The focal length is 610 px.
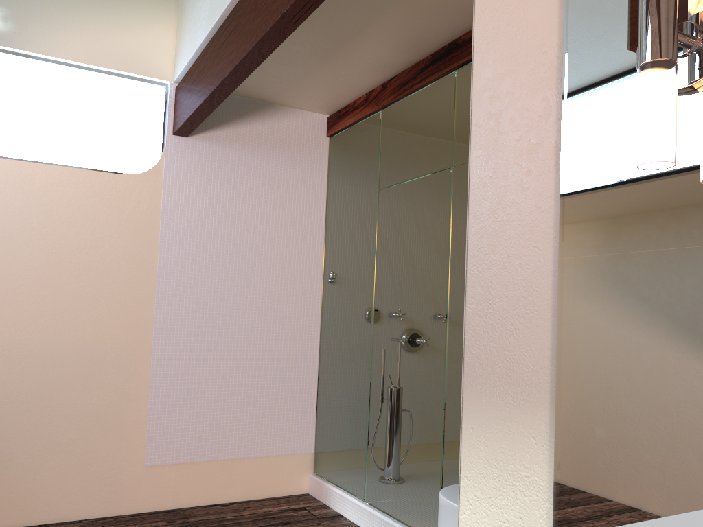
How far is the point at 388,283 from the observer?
332 cm

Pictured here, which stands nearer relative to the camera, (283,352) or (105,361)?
(105,361)

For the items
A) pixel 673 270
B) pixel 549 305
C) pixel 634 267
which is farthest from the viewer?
pixel 549 305

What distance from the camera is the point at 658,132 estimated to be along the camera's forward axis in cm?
70

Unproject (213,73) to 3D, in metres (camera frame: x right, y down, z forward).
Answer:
(-0.66, -1.02, 2.91)

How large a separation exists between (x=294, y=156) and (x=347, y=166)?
39cm

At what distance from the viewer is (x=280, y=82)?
11.8 feet

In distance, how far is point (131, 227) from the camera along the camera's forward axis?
3482 millimetres

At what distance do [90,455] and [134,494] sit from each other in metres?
0.34

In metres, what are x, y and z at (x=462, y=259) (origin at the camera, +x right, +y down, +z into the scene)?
(0.51, -0.13, 2.78)

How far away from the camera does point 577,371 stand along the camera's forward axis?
2.86 feet

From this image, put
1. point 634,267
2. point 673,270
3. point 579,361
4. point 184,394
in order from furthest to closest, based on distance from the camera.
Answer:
point 184,394 → point 579,361 → point 634,267 → point 673,270

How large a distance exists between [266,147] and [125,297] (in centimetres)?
129

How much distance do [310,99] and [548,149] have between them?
10.2 feet

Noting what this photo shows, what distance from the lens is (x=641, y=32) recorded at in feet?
2.39

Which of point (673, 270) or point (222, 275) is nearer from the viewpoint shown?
point (673, 270)

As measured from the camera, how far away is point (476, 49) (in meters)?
1.16

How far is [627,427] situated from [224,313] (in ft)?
10.3

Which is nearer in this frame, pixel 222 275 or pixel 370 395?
pixel 370 395

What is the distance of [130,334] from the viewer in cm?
346

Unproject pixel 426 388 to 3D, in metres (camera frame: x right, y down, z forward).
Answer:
(0.37, 0.49, 2.96)

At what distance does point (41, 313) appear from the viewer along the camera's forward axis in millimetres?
3245

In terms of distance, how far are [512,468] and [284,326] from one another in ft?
9.83
